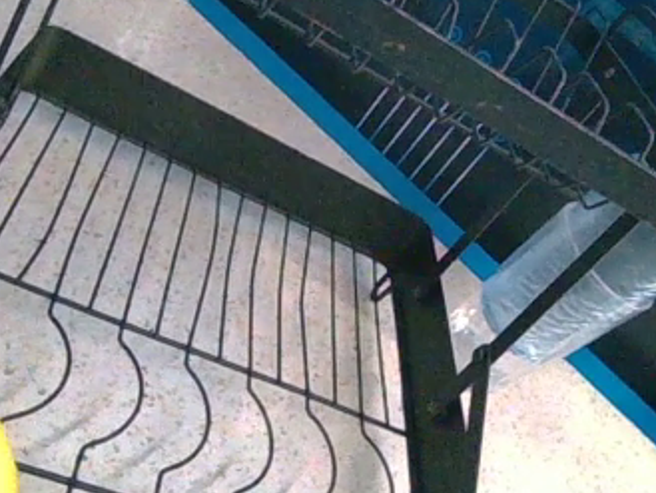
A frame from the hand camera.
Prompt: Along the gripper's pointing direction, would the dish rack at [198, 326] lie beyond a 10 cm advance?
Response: yes

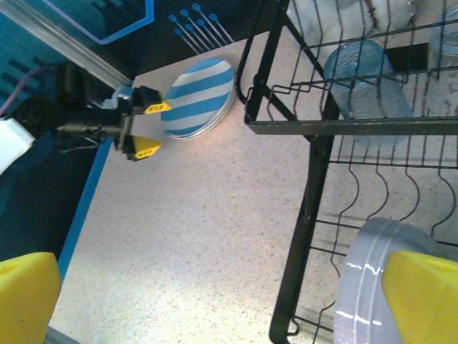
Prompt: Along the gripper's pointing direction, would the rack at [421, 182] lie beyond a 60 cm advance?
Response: no

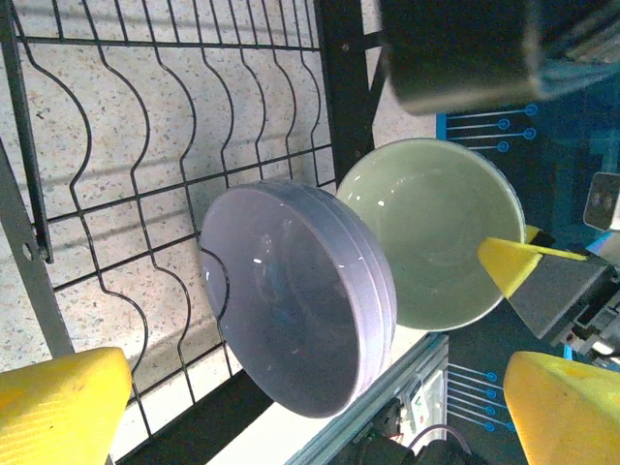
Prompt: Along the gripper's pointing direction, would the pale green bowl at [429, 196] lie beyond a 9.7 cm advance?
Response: yes

